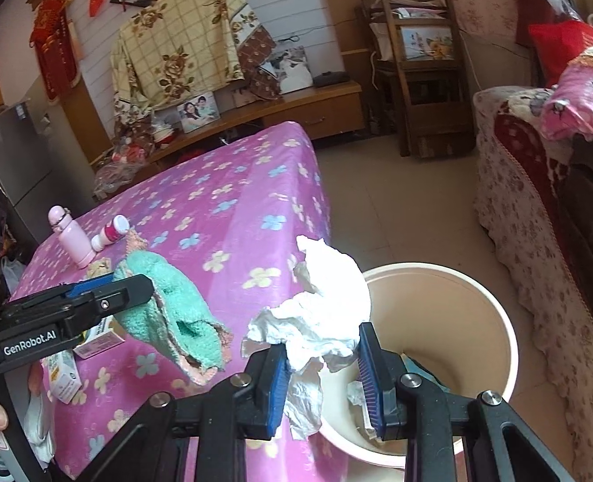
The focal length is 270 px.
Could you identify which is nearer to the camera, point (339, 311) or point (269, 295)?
point (339, 311)

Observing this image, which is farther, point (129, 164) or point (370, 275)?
point (129, 164)

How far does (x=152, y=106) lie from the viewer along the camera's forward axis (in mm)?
1465

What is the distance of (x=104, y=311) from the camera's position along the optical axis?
0.125 m

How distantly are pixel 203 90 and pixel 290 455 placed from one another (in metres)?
1.770

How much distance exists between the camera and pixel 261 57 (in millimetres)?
1228

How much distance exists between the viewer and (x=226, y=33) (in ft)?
3.698

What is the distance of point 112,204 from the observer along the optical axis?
832 mm

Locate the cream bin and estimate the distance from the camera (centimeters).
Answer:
(501, 325), 24.0 centimeters

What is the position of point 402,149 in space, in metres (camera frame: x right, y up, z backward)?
(0.549, 0.495, -1.308)

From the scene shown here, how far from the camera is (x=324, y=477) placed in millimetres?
230

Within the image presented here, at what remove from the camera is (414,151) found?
122.1 cm

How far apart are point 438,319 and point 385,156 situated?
1.181 m

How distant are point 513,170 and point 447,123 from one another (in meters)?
0.773

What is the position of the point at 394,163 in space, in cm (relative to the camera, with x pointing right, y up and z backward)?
(49.5, 40.4, -129.1)

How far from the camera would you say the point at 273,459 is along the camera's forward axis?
15.8 centimetres

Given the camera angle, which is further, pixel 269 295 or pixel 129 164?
pixel 129 164

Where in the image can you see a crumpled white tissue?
(322, 303)

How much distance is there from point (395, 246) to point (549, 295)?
1.788ft
